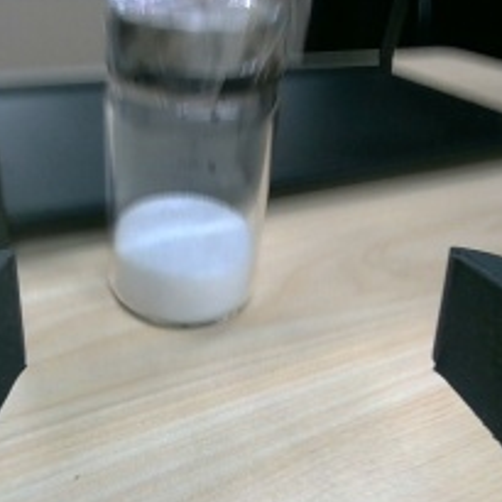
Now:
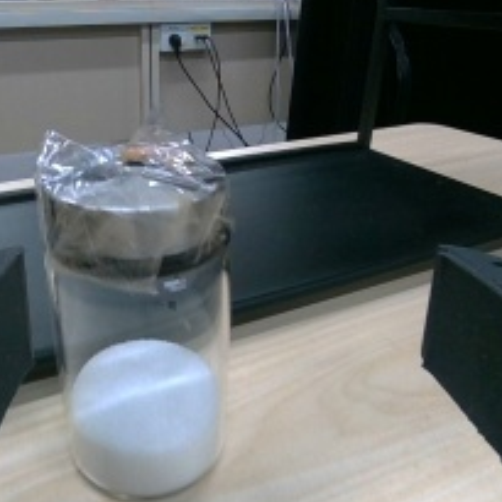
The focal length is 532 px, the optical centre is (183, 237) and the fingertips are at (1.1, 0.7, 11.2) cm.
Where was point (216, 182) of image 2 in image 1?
[271, 14]
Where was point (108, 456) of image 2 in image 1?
[149, 285]
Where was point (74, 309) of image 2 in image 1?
[129, 140]
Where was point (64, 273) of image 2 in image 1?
[129, 96]
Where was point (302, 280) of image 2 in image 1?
[329, 168]
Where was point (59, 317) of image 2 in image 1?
[112, 160]
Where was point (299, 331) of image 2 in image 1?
[323, 210]
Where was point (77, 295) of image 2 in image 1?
[135, 125]
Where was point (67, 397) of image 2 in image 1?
[112, 234]
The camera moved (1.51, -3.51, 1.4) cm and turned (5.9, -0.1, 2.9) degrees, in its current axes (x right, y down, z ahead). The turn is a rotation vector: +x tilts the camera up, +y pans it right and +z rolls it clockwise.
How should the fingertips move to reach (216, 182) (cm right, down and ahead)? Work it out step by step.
Match in image 1: (271, 14)
Lens distortion: small
Corrected for the turn = (271, 14) rotated by (-5.9, 0.1, -2.9) degrees = (259, 72)
Disparity in y = 72 - 182 = -110 px
Pixels from centre = 72 - 237 = -165 px
Depth = (focal length * move down - pixels from centre * move ahead) / disparity = (532 * (-3.51) - (-165) * 1.4) / (-110) = (-1867.32 - (-231)) / (-110) = -1636.32 / (-110) = 14.9 cm
Right of the camera = (x - centre x) * depth / focal length = (216 - 183) * 14.9 / 532 = 0.9 cm
Down from the camera = (y - centre y) * depth / focal length = (182 - 237) * 14.9 / 532 = -1.5 cm
From the fingertips = (right, down, depth) - fingertips = (0.9, -1.5, 14.9) - (1.1, 0.7, 11.2) = (-0.2, -2.2, 3.7) cm
Would closing now pinch that exact spot? no
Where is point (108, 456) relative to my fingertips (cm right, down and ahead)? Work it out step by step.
Match in image 1: (149, 285)
Lens distortion: small
Corrected for the turn = (149, 285) rotated by (-5.9, 0.1, -2.9) degrees = (153, 343)
Disparity in y = 343 - 456 = -113 px
Pixels from centre = 343 - 237 = 106 px
Depth = (focal length * move down - pixels from centre * move ahead) / disparity = (532 * (-3.51) - 106 * 1.4) / (-113) = (-1867.32 - 148.4) / (-113) = -2015.72 / (-113) = 17.8 cm
Right of the camera = (x - centre x) * depth / focal length = (108 - 183) * 17.8 / 532 = -2.5 cm
Down from the camera = (y - centre y) * depth / focal length = (456 - 237) * 17.8 / 532 = 7.3 cm
From the fingertips = (right, down, depth) - fingertips = (-2.5, 7.3, 17.8) - (1.1, 0.7, 11.2) = (-3.6, 6.6, 6.6) cm
Would closing now pinch that exact spot? no
